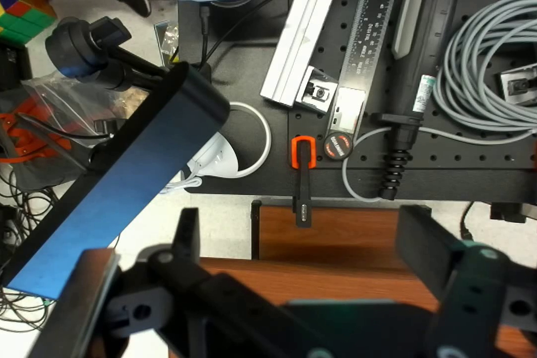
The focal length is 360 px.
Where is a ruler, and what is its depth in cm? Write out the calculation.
Pixel: (365, 40)
Edge pixels: (343, 63), (374, 71)
Span in the image = √((374 - 343)² + (71 - 63)²) = 32 px
Physical span ≈ 3.6 cm
Distance = focal length · physical span / span in the image = 360 · 3.6 / 32 = 40.5 cm
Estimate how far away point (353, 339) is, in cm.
8.1
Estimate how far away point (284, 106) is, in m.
0.451
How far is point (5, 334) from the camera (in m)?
1.508
